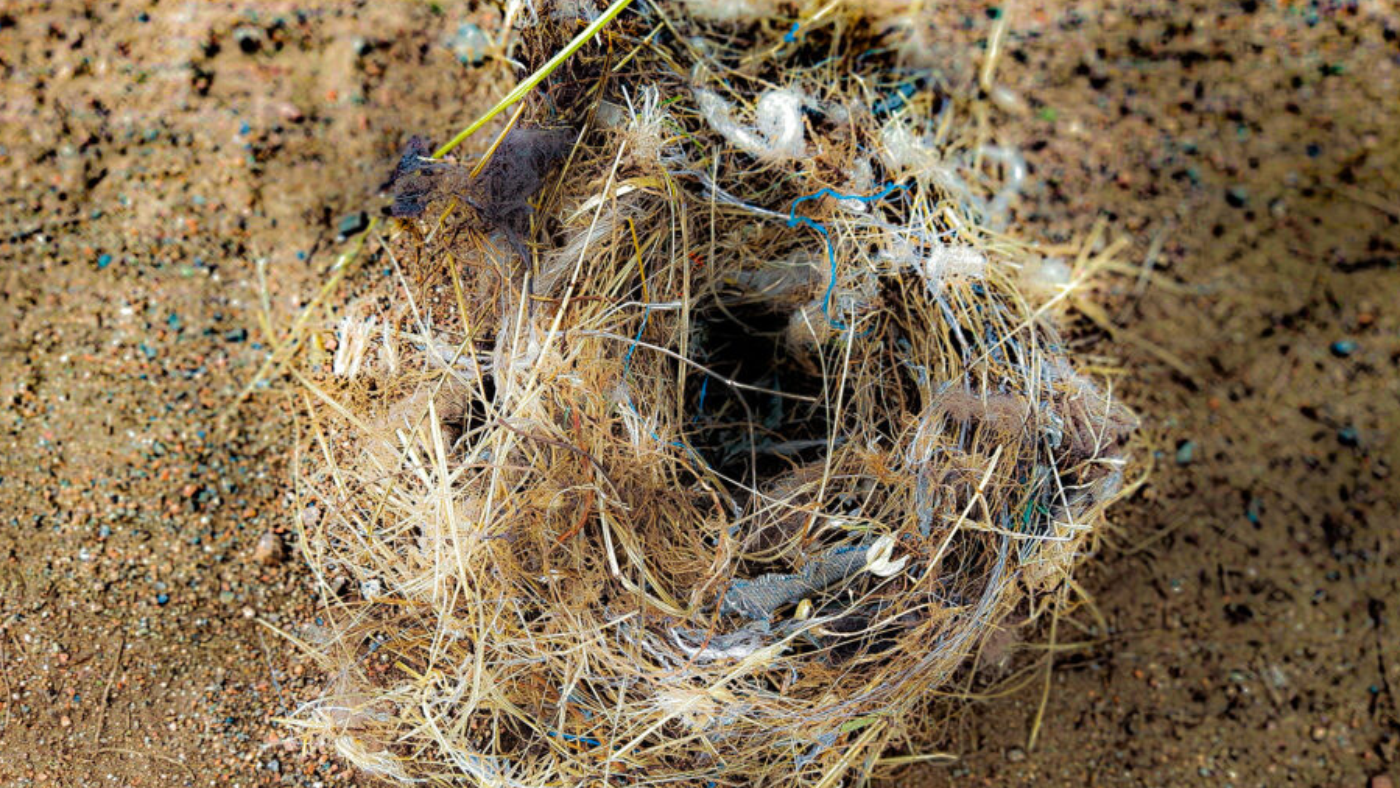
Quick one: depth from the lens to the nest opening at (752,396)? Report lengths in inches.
about 7.4 inches
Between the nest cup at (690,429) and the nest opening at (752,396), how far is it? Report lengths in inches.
about 0.6 inches
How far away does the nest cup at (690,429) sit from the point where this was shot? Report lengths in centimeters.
about 17.6 centimeters
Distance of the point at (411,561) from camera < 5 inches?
no
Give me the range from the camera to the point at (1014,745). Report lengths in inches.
about 7.0 inches
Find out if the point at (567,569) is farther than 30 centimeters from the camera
no
